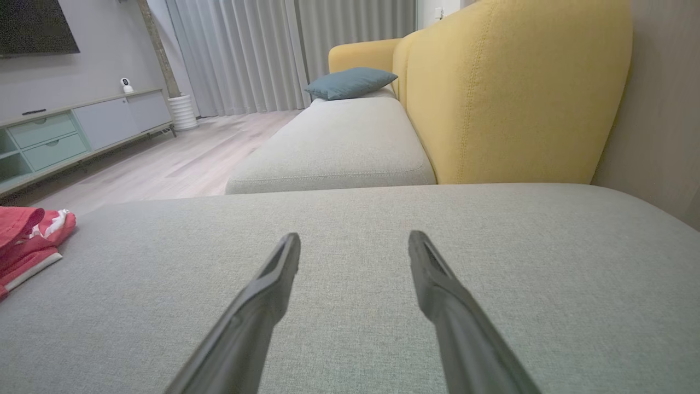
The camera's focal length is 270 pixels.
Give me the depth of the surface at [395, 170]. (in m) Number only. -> 0.66
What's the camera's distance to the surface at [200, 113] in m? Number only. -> 3.84
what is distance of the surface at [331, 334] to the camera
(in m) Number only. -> 0.23
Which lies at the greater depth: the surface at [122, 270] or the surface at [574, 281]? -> surface at [122, 270]
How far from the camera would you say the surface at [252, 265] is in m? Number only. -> 0.31
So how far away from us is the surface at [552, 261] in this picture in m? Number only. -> 0.28
